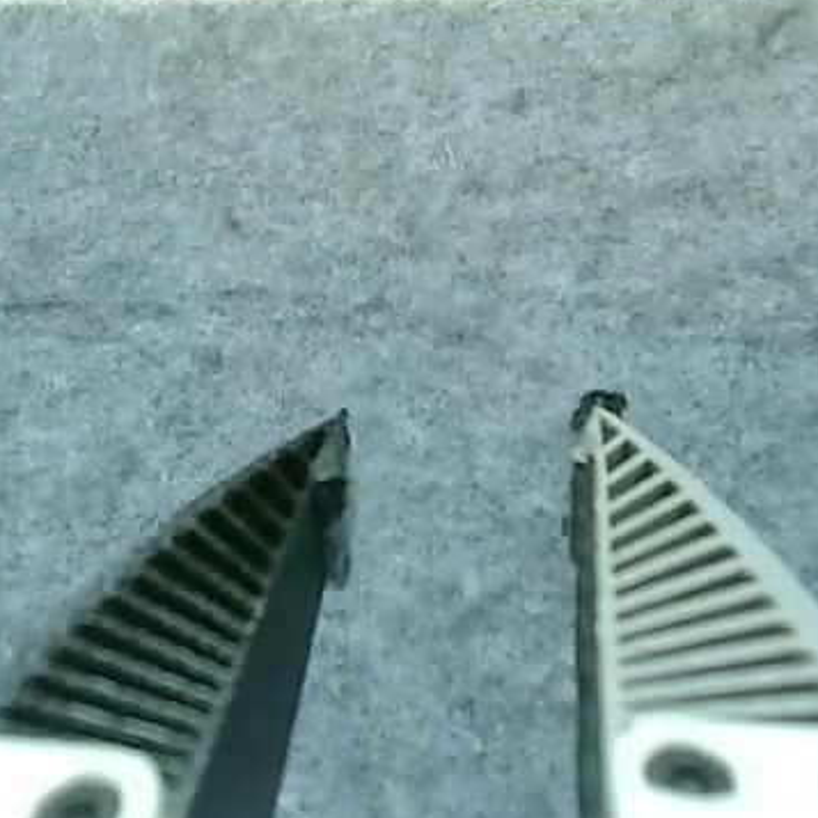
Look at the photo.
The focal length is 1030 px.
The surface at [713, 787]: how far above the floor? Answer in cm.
10.4
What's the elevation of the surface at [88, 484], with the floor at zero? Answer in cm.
0.0
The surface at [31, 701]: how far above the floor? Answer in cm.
10.6
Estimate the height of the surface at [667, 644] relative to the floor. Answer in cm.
9.4
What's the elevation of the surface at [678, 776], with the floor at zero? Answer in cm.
10.4
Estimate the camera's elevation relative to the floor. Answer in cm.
19.2
